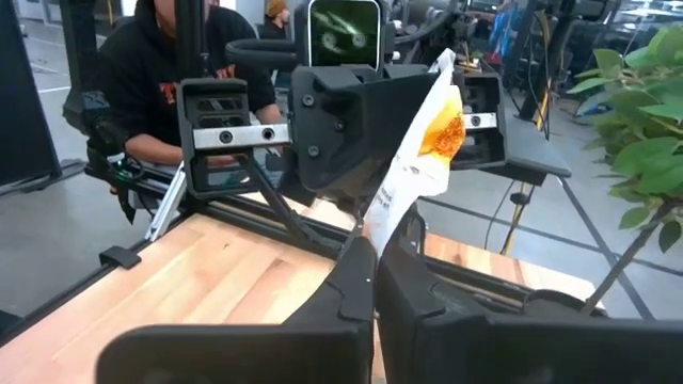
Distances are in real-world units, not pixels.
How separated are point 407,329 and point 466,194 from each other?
310.0cm

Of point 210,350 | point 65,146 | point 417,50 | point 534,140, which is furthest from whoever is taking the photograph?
point 65,146

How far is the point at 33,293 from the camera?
1.413 meters

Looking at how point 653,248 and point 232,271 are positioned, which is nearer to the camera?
point 232,271

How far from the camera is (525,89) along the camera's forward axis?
3.808 feet

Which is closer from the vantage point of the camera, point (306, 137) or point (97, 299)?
point (306, 137)

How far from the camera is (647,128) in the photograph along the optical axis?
290mm

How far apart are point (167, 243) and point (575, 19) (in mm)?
1170

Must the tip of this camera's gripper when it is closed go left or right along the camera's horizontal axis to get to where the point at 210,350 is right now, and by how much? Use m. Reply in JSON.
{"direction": "left", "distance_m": 0.023}

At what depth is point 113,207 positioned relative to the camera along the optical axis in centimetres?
203.5

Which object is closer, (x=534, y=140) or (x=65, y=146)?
(x=534, y=140)

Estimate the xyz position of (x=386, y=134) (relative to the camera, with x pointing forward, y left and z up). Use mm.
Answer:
(131, -18, 22)

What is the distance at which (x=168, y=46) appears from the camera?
675mm

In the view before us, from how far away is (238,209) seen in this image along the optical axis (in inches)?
26.86

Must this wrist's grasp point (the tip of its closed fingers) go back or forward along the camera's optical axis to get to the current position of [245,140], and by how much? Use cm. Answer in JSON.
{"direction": "forward", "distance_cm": 6.0}

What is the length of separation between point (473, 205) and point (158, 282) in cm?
266.9

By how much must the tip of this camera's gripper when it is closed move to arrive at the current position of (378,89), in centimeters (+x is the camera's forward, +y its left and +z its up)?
(2.3, -0.5, 5.9)

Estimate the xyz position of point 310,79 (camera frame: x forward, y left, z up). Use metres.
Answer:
(0.164, 0.013, 0.054)

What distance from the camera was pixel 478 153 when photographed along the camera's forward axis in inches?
8.71

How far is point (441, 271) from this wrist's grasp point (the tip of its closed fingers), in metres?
0.538

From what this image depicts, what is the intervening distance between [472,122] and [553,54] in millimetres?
1089

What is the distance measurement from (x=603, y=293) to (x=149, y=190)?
760mm

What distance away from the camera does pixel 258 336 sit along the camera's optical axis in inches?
1.36

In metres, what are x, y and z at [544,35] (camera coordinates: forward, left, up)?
(1.025, -0.617, 0.474)

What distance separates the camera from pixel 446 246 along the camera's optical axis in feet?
2.293

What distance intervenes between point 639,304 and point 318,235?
236.3 centimetres

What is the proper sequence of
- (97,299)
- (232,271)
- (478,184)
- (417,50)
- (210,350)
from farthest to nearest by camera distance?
(478,184) → (232,271) → (97,299) → (417,50) → (210,350)
